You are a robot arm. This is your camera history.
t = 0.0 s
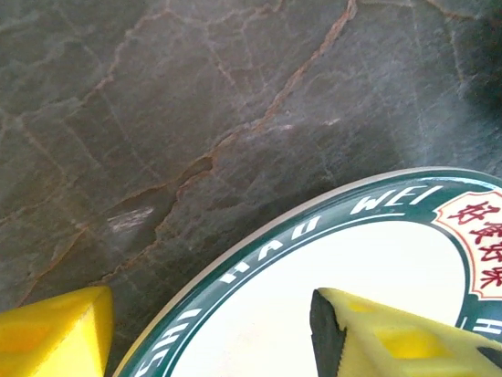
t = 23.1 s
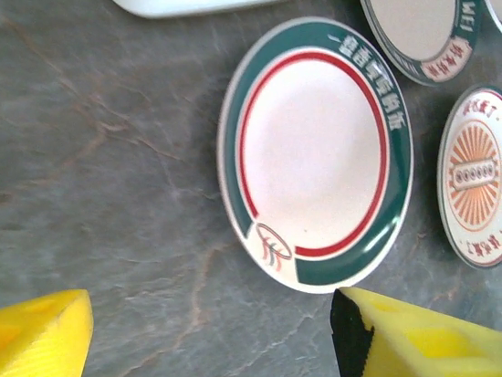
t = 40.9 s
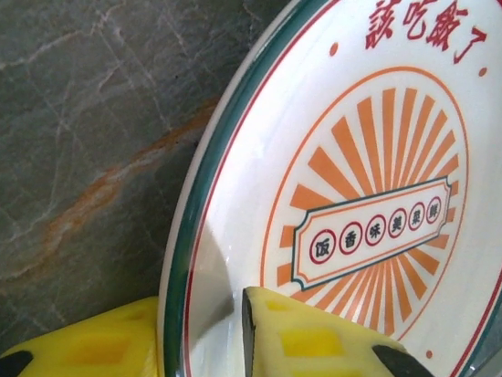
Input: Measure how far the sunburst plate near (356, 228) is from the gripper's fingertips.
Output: About 0.058 m.
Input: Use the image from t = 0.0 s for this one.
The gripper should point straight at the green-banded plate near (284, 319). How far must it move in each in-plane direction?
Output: 0.024 m right, 0.021 m down.
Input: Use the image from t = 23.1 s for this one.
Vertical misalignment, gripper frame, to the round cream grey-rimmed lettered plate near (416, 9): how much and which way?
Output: 0.066 m up.
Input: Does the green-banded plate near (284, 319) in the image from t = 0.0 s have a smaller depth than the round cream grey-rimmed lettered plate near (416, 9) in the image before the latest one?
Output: Yes.
